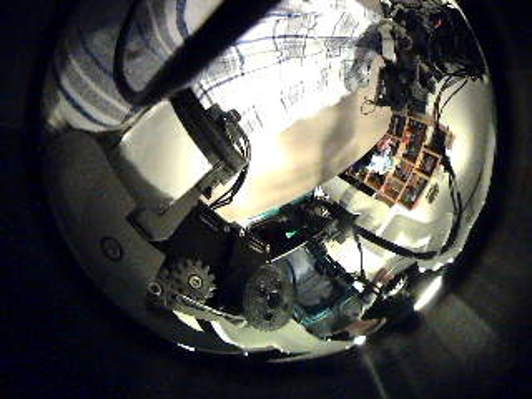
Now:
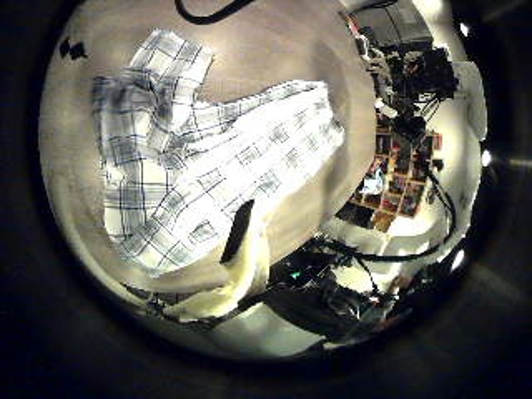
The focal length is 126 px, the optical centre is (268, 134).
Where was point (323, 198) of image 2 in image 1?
[331, 145]
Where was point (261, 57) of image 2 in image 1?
out of view
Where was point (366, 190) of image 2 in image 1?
[372, 167]
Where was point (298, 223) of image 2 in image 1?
[300, 165]
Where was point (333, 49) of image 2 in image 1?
out of view
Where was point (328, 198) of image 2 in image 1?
[336, 148]
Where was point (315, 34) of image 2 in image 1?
out of view
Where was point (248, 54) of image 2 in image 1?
out of view
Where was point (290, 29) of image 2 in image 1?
out of view
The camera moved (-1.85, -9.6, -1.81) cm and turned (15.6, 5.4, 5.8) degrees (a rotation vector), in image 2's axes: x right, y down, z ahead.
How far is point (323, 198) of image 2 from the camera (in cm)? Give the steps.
Same point in image 1: (331, 145)
Lens distortion: too large to triangulate
Estimated depth ≈ 34.5 cm
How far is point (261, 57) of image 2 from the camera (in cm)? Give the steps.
Same point in image 1: out of view, so can't triangulate
Estimated depth ≈ 21.1 cm
